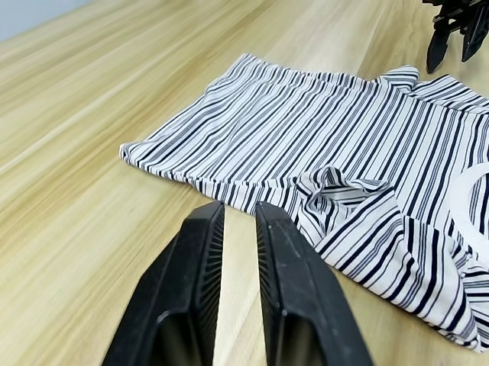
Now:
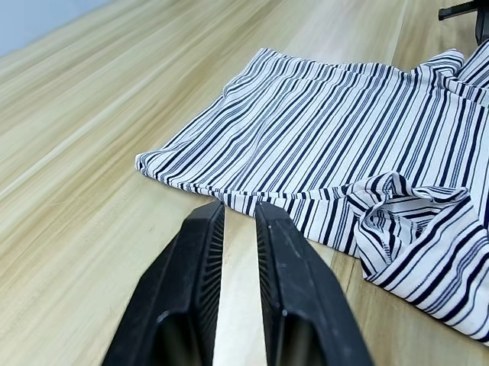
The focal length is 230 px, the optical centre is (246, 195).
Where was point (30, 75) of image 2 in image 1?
[23, 66]
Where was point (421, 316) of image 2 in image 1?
[347, 281]
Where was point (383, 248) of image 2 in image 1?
[320, 226]
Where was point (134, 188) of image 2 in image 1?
[117, 174]
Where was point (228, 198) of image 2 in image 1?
[200, 185]
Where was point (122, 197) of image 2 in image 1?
[106, 182]
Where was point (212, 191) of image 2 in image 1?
[185, 178]
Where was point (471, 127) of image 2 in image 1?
[415, 132]
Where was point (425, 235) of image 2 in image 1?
[352, 217]
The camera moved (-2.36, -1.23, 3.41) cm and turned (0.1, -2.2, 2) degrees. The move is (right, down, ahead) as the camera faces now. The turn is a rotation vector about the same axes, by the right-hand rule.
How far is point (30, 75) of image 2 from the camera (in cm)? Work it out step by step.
In image 1: (23, 66)
Lens distortion: small
Without the rotation = (23, 66) rotated by (-0.1, 2.2, -2) degrees = (36, 79)
Parallax in x = 36 - 30 = 6 px, too small to triangulate
Depth by eye ≈ 46.3 cm
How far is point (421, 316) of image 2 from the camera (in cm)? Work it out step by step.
In image 1: (347, 281)
Lens distortion: small
Without the rotation = (347, 281) rotated by (-0.1, 2.2, -2) degrees = (361, 279)
Parallax in x = 361 - 421 = -60 px
Pixels from centre = 361 - 246 = 115 px
Depth = (focal length * move right - pixels from centre * move ahead) / parallax = (230 * (-2.36) - 115 * 3.41) / (-60) = (-542.8 - 392.15) / (-60) = -934.95 / (-60) = 15.6 cm
